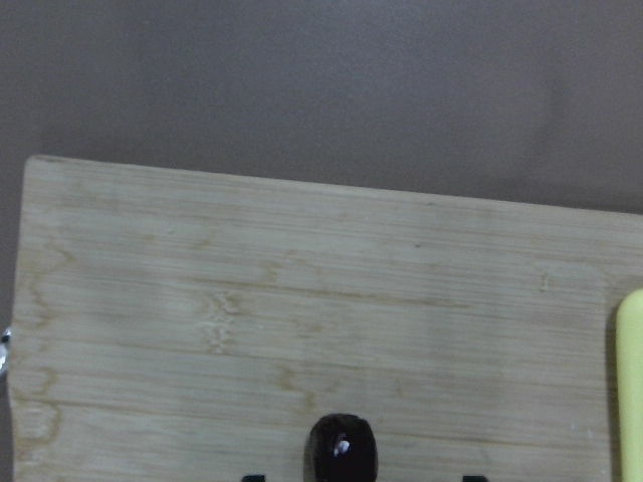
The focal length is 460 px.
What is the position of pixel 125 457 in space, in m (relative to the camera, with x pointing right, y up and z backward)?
(-0.069, -0.076, -0.162)

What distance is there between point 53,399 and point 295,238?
10.1 cm

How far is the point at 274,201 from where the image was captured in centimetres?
16.4

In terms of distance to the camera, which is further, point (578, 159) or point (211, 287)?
point (578, 159)

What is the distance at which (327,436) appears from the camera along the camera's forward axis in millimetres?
150

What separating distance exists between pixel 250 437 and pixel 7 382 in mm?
87

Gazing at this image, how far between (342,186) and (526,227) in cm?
6.8

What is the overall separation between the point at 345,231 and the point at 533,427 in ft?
0.32

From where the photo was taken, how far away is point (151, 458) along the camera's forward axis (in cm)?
16.2

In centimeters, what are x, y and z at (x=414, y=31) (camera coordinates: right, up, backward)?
(3.6, 8.1, -18.1)

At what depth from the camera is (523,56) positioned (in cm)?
18.3

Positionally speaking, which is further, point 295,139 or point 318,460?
point 295,139

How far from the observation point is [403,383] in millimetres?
165

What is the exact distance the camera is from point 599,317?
167mm

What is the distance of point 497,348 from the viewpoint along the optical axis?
0.545 feet

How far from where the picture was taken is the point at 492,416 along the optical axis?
166mm

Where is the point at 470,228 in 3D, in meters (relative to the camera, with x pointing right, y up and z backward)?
(0.053, 0.004, -0.166)

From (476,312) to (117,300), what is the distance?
127mm

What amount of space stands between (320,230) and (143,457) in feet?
0.33

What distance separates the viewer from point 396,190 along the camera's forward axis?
0.593ft
